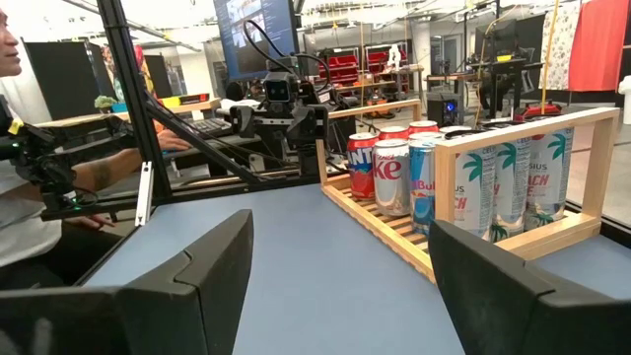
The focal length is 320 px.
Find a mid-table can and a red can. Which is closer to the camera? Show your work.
Mid-table can: at (421, 148), depth ≈ 42.8 cm
Red can: at (395, 132), depth ≈ 55.3 cm
Comparison: 42.8 < 55.3
Closer to the camera: mid-table can
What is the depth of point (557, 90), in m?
5.409
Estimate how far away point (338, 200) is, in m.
0.612
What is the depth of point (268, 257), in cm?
46.8
